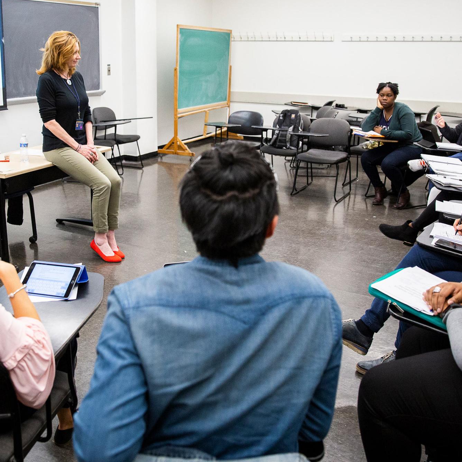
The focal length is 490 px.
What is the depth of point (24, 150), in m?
3.67
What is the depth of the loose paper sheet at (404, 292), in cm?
168.0
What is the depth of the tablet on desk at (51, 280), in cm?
169.7
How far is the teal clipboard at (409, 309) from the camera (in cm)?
155.9
